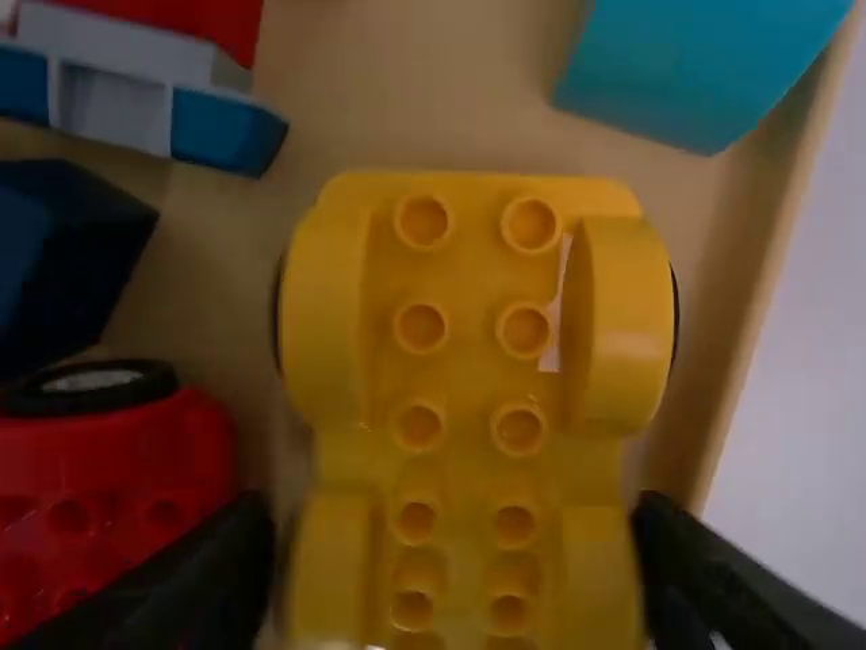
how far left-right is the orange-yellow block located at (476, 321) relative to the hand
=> right by 0.4 centimeters
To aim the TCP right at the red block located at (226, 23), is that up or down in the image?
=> up
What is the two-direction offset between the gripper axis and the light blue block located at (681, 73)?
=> right by 3.6 centimeters, then up by 7.3 centimeters
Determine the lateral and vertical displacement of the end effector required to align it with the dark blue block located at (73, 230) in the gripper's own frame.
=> left by 5.6 centimeters, then up by 5.2 centimeters
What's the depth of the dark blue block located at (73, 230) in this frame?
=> roughly 7.8 centimeters
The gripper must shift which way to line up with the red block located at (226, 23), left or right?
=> left
